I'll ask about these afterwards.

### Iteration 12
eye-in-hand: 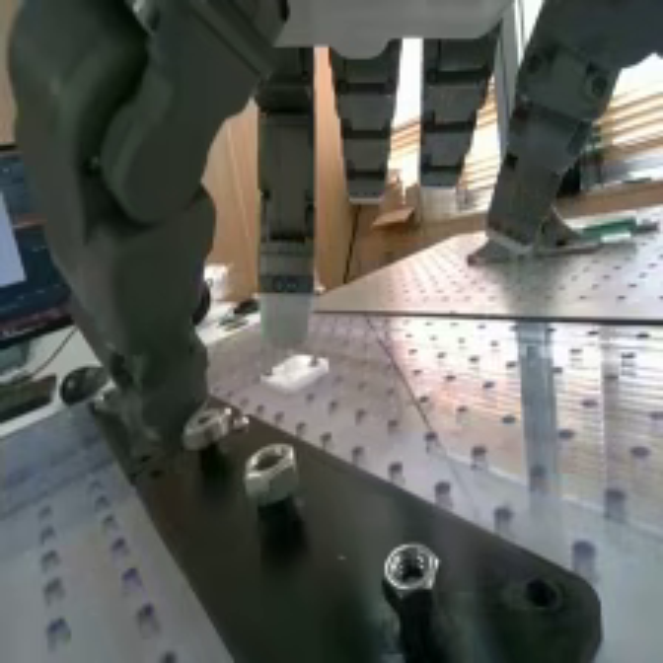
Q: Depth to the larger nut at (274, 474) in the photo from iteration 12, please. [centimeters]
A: 14.2 cm.

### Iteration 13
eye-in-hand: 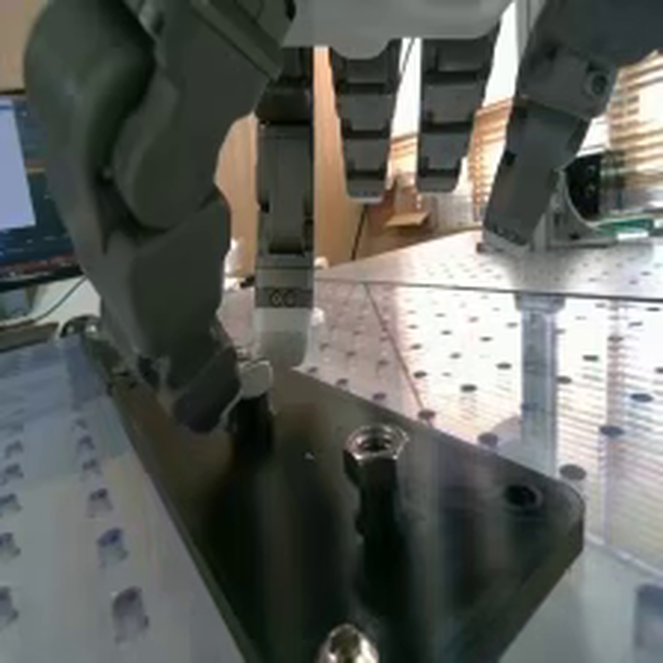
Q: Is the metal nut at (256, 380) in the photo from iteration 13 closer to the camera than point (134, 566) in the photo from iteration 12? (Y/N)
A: Y.

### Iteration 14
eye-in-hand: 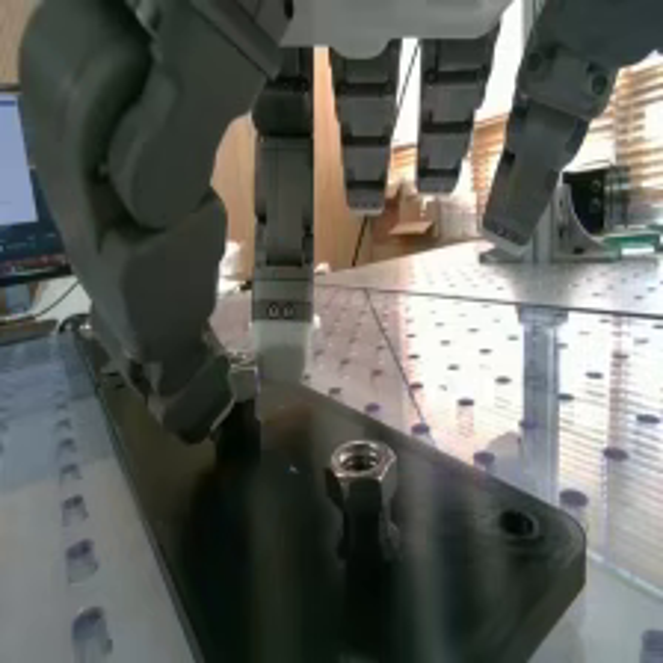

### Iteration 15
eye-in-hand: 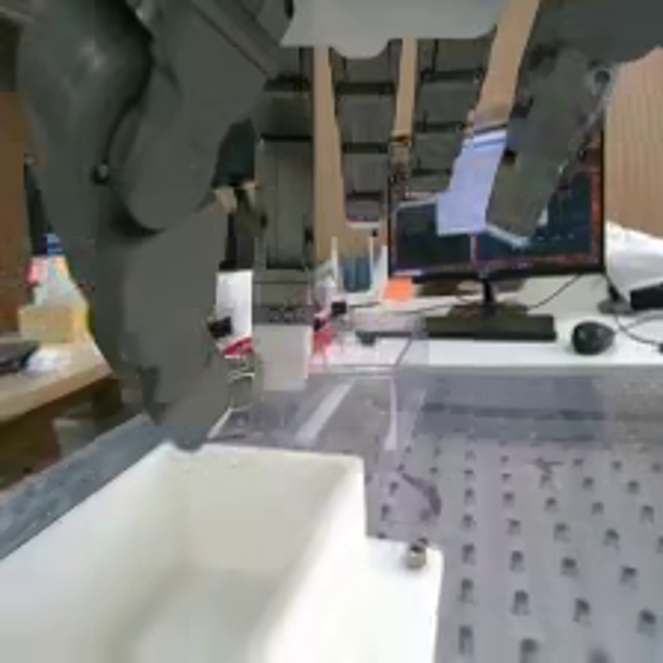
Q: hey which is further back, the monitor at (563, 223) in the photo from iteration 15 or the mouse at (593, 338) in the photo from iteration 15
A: The monitor.
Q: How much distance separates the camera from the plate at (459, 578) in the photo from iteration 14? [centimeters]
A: 7.3 cm.
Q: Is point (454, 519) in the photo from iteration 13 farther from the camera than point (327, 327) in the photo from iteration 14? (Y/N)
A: N.
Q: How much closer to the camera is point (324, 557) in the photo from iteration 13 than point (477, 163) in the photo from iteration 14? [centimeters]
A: 277.9 cm.
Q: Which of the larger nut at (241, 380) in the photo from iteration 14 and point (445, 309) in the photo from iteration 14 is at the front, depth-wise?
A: The larger nut at (241, 380) in the photo from iteration 14.
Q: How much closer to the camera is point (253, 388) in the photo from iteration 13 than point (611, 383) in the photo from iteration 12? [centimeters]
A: 5.3 cm.
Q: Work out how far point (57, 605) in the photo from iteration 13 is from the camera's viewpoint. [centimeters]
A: 9.1 cm.
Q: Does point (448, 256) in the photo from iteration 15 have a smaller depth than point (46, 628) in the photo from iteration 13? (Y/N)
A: N.
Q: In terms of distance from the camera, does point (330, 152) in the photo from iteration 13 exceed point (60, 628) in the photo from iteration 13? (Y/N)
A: Y.
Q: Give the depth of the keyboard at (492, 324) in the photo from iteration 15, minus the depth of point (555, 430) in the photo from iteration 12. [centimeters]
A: 76.6 cm.
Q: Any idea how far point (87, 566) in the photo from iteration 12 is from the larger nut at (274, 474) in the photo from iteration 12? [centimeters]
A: 9.4 cm.
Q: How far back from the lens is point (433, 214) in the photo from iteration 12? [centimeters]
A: 300.2 cm.
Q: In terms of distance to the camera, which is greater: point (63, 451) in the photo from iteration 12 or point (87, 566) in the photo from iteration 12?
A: Point (63, 451) in the photo from iteration 12.
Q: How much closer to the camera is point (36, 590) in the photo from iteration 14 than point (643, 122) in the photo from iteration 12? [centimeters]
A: 184.4 cm.
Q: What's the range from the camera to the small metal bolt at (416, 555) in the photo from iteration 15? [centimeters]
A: 20.3 cm.
